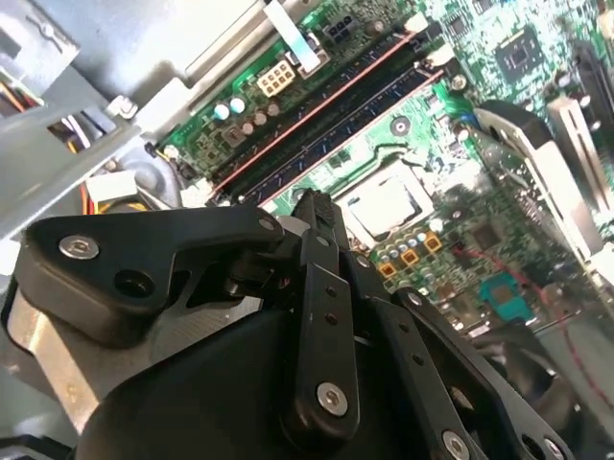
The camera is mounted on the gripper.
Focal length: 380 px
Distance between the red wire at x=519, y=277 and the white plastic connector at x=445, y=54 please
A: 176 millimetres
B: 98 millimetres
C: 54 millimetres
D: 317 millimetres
A
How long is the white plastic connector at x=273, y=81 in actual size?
19 millimetres.
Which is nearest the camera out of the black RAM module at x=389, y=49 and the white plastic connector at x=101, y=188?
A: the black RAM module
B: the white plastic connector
A
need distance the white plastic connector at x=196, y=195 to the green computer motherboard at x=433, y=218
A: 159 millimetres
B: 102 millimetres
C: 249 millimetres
A
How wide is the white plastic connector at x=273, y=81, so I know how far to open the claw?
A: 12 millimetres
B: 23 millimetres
A
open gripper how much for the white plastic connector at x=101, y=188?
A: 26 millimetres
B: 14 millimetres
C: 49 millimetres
B
